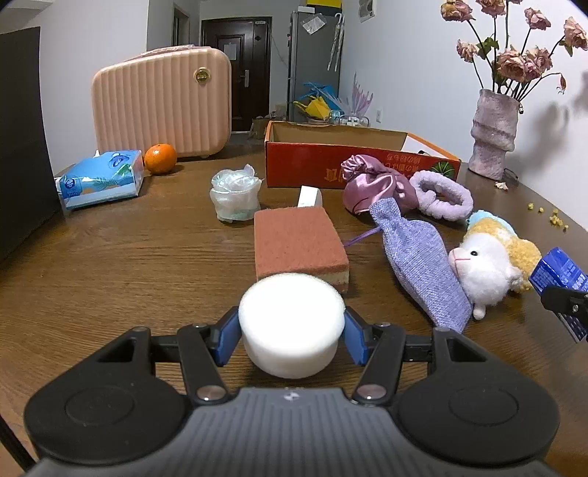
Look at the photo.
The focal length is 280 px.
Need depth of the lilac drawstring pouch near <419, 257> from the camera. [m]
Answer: That's 0.202 m.
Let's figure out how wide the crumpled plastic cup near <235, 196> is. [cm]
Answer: Looks like 5.5 cm.
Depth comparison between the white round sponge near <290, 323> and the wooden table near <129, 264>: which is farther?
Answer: The wooden table, by depth.
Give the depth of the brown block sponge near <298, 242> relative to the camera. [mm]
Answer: Looks like 221 mm.
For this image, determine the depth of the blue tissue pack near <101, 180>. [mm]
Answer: It's 331 mm away.
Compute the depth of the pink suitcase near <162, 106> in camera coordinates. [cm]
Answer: The camera is 44.7 cm from the pink suitcase near <162, 106>.
